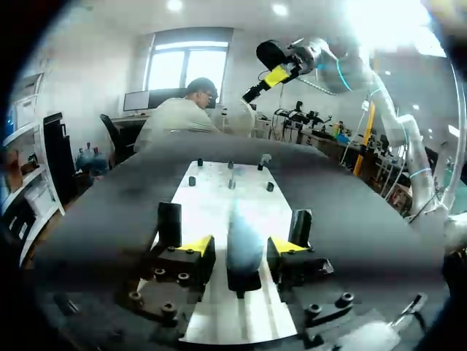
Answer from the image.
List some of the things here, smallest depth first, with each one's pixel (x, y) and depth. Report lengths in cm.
1. computer monitor: [137, 100], 186.3 cm
2. computer monitor: [156, 97], 191.3 cm

